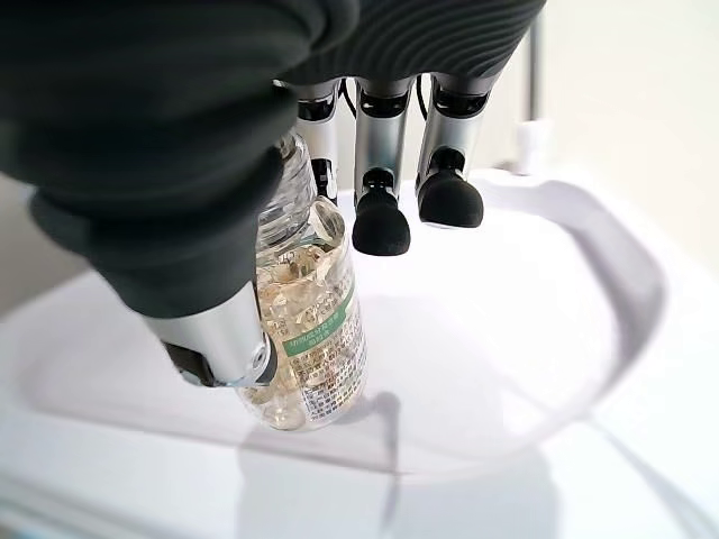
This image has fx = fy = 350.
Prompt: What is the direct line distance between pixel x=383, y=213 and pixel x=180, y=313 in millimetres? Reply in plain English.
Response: Straight line: 73 mm.

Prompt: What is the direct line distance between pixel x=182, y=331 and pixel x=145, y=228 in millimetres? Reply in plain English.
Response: Straight line: 24 mm.

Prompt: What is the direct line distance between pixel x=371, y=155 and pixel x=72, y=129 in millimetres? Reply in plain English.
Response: Straight line: 99 mm.

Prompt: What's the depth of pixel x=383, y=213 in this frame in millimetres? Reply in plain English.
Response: About 116 mm.

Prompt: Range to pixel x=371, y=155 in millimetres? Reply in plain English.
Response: I'd say 128 mm.

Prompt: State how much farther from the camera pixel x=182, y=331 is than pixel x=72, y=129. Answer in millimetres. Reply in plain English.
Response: 25 mm.

